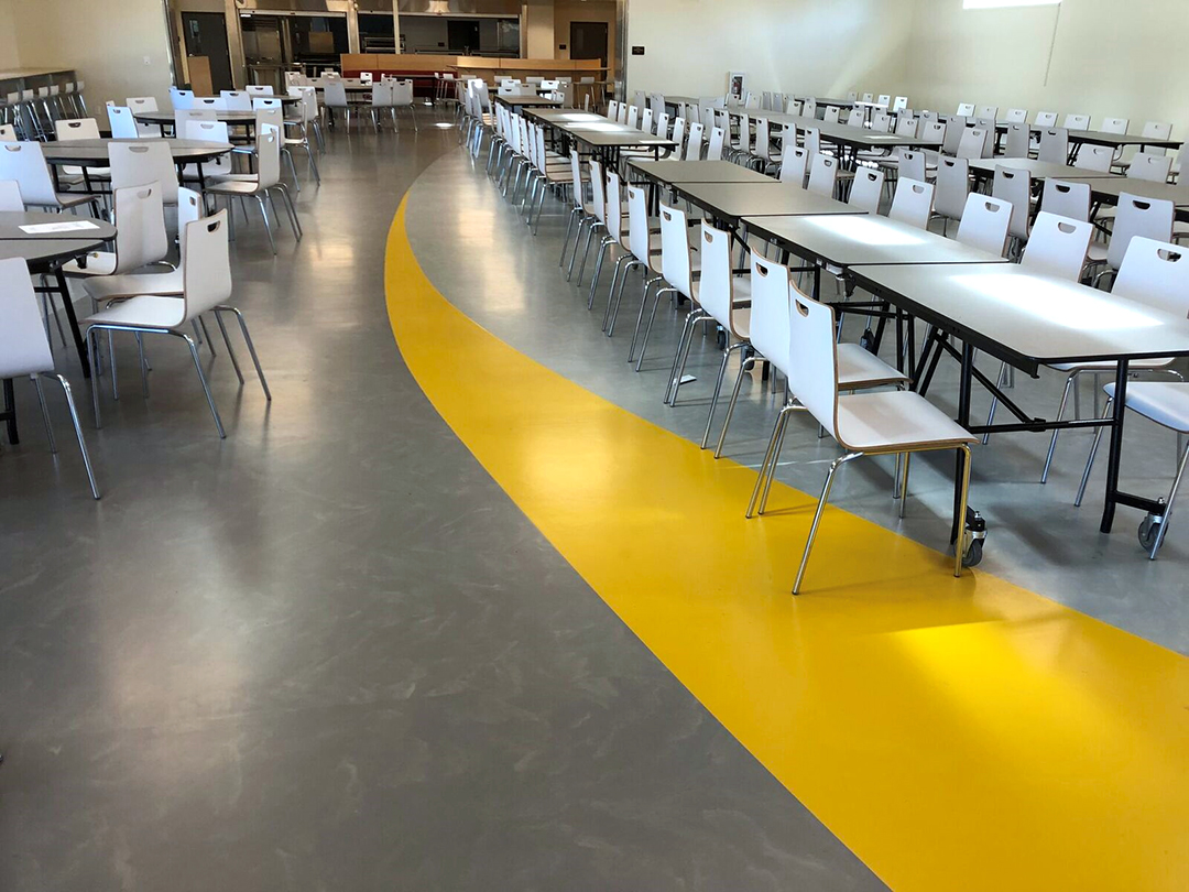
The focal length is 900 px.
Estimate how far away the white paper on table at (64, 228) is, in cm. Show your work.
Edge pixels: (21, 229), (97, 225)
True span: about 34.1 cm
Span in the image = sqrt((97 - 21)^2 + (229 - 225)^2) = 76 px
Distance from the camera = focal length * true span / span in the image = 900 * 34.1 / 76 = 403.8 cm
